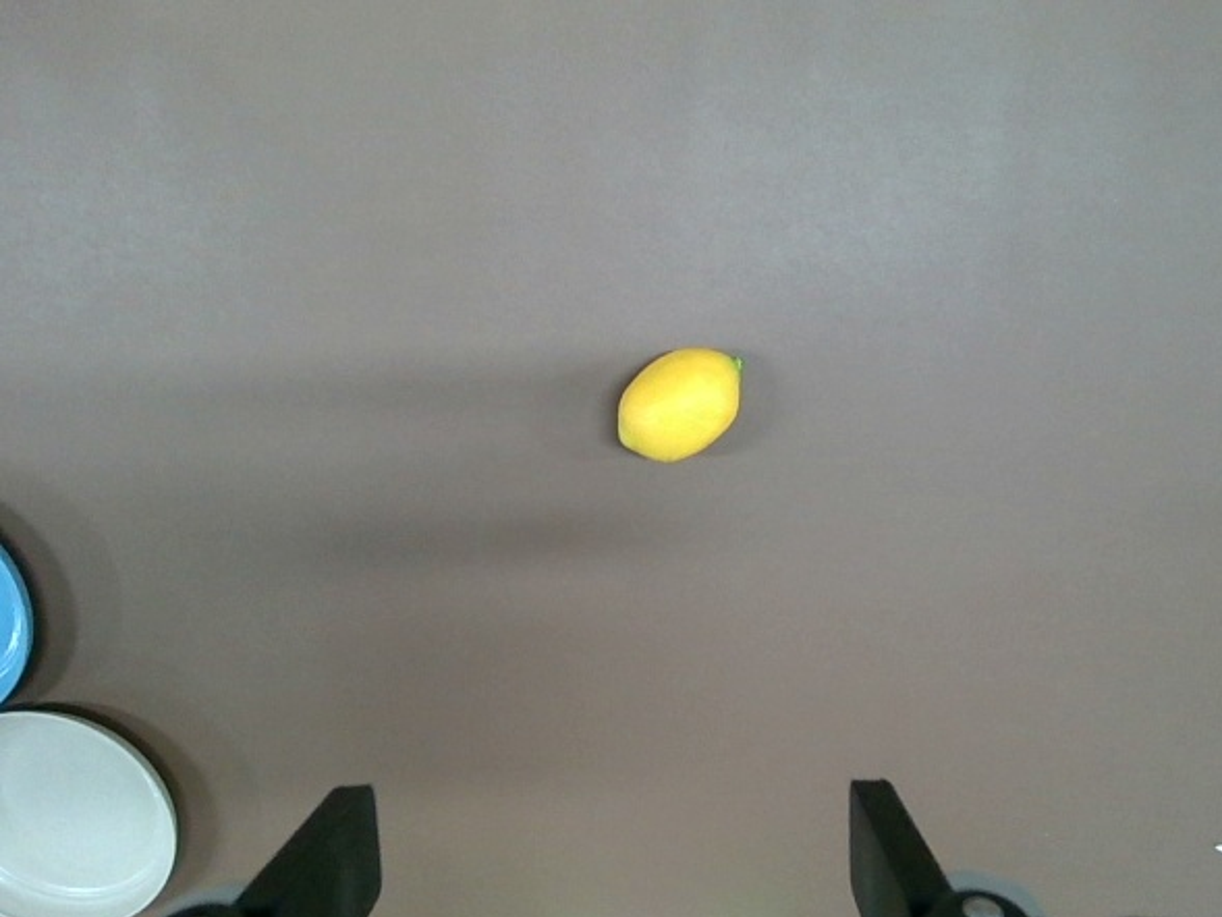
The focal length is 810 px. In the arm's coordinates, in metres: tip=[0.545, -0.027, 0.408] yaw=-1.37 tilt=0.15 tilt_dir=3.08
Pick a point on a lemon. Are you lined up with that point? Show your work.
Lemon: pixel (677, 405)
Spot straight below the gripper: (668, 449)
Offset right in the image ≈ 0.006 m
Offset up in the image ≈ 0.028 m
Image right, in the arm's axes = (cos(yaw), sin(yaw)) = (cos(-1.37), sin(-1.37)) = (0.199, -0.980)
Image up, in the arm's axes = (-sin(yaw), cos(yaw)) = (0.980, 0.199)
Move = offset right × image right + offset up × image up = 0.006 × (0.199, -0.980) + 0.028 × (0.980, 0.199) = (0.029, 0.000) m
Goal = tip + move = (0.545, -0.027) + (0.029, 0.000) = (0.574, -0.027) m
Distance to move = √(0.029² + 0.000²) = 0.029 m
Lined up (within 0.02 m)? 0.029 ≥ 0.02, so no
